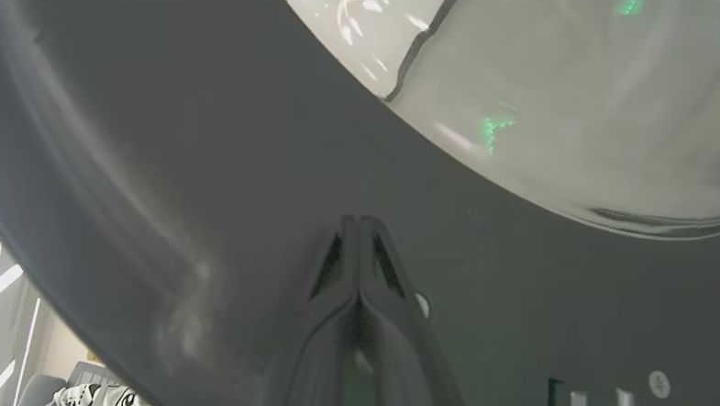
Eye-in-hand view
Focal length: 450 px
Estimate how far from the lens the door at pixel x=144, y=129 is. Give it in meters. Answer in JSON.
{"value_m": 0.106}
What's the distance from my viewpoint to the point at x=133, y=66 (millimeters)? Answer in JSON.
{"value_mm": 110}
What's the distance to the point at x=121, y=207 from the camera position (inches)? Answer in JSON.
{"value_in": 3.9}
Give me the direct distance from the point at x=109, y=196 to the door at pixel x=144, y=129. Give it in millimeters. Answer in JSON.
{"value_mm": 19}
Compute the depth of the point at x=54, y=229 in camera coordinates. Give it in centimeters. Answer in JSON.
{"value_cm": 9.4}
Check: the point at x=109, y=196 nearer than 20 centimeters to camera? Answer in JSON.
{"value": true}
